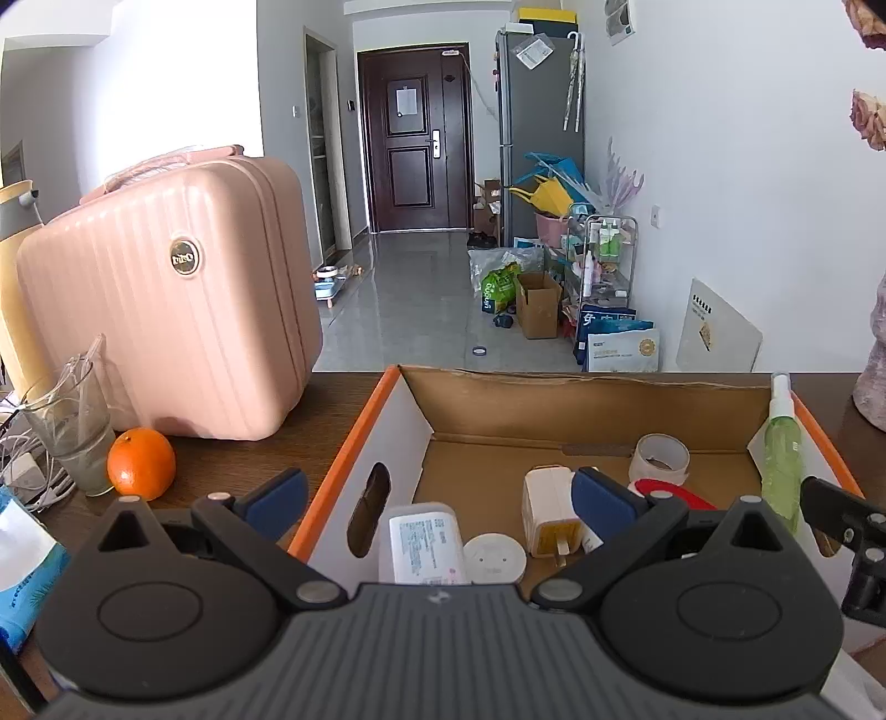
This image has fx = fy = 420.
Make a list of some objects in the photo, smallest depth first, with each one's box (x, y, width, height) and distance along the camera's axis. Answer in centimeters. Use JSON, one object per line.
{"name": "white plastic bottle", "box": [378, 502, 92, 83], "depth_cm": 17.7}
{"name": "green bottle", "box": [762, 373, 41, 161], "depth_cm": 20.6}
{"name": "pink suitcase", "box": [17, 146, 305, 294], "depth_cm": 24.1}
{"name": "orange fruit", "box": [107, 427, 69, 74], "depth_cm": 25.6}
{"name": "tape roll", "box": [629, 434, 61, 51], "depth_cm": 28.1}
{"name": "cardboard box", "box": [289, 367, 572, 235], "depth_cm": 33.0}
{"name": "blue plastic package", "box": [589, 318, 65, 17], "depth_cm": 165.4}
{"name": "cardboard box", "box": [515, 272, 47, 67], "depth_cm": 200.6}
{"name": "gray refrigerator", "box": [497, 32, 88, 214], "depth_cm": 224.9}
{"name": "cardboard box", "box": [483, 179, 19, 26], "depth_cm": 363.3}
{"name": "cardboard box", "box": [472, 207, 27, 32], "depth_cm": 380.5}

